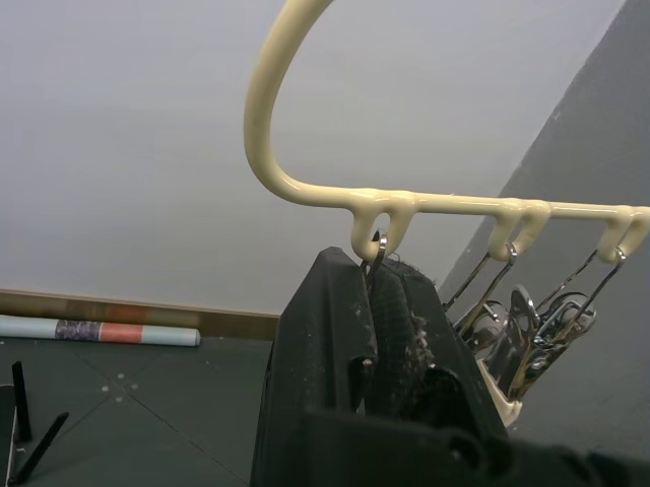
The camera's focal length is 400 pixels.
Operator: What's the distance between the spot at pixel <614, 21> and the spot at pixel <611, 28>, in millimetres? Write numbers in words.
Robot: eleven millimetres
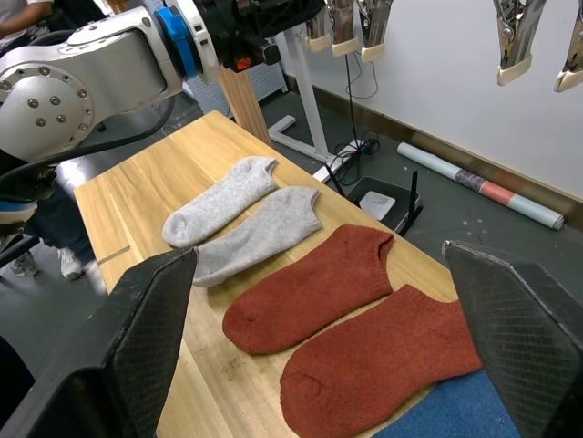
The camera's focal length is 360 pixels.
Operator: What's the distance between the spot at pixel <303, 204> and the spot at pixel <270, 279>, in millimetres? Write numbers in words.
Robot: one hundred ten millimetres
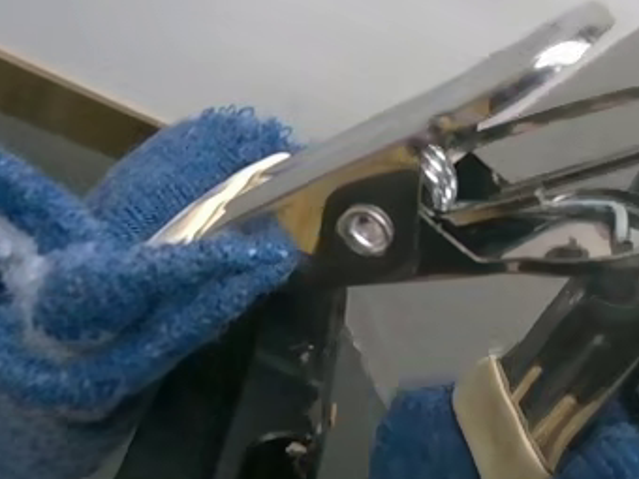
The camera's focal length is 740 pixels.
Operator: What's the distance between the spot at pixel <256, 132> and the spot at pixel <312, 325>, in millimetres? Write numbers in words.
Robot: twenty-seven millimetres
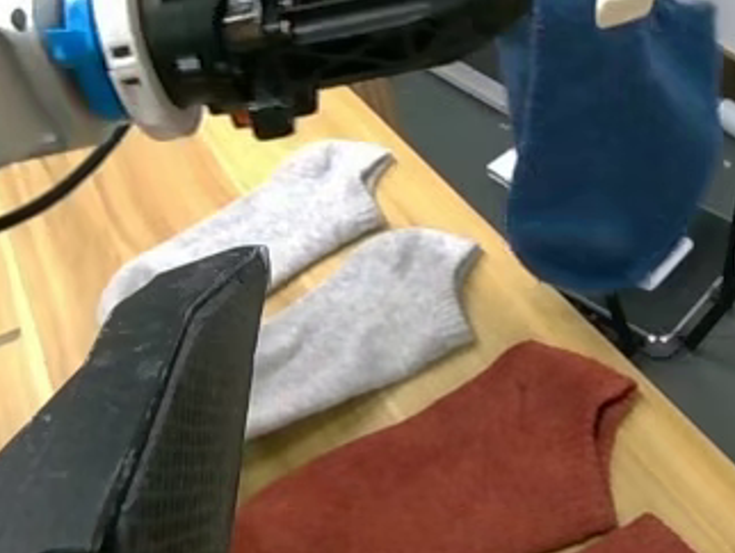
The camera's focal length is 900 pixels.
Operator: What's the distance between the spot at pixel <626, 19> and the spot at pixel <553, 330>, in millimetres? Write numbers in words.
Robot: one hundred eighty-one millimetres
